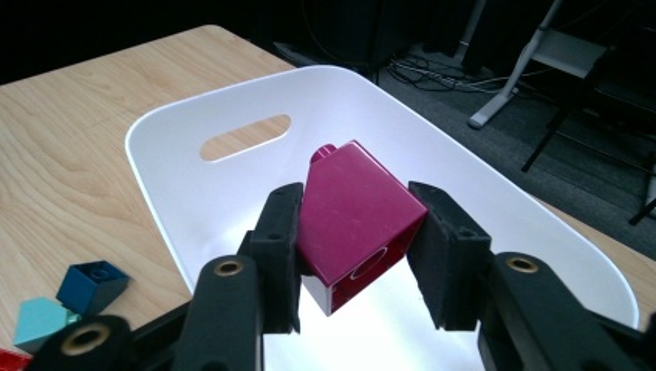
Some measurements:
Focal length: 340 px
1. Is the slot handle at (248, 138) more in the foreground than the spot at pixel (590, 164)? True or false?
True
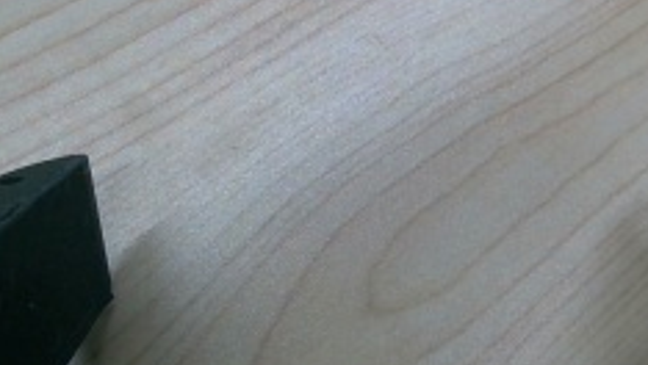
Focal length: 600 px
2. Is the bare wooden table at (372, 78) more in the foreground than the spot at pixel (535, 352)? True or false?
False
